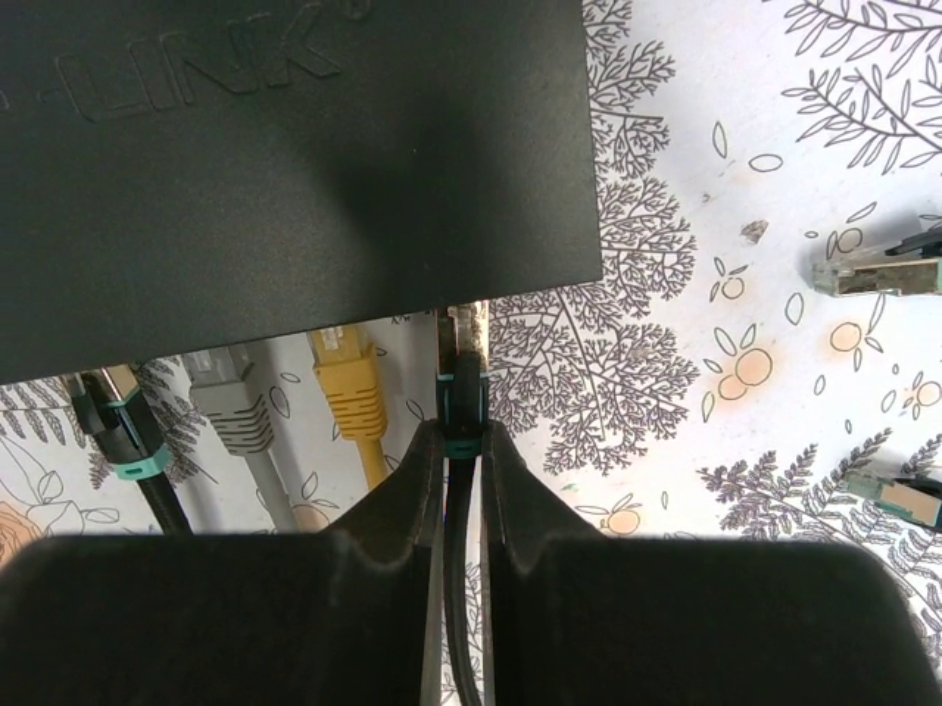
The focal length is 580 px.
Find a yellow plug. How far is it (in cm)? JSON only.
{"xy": [345, 356], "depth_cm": 12.9}
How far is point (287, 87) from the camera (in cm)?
9.7
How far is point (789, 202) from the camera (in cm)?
13.2
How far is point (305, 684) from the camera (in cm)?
3.0
